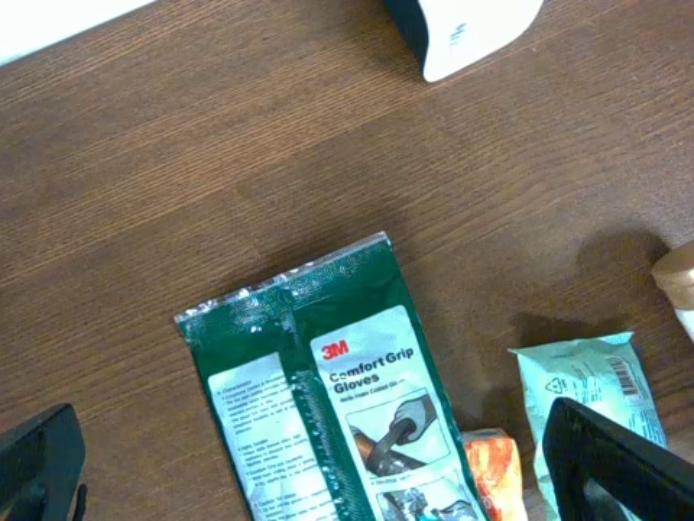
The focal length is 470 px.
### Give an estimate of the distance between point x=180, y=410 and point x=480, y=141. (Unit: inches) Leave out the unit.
11

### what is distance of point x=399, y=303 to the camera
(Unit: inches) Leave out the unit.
11

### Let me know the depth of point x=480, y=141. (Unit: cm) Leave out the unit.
33

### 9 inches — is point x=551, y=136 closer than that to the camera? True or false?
False.

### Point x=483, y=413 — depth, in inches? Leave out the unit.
12

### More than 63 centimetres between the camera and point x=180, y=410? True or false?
False.

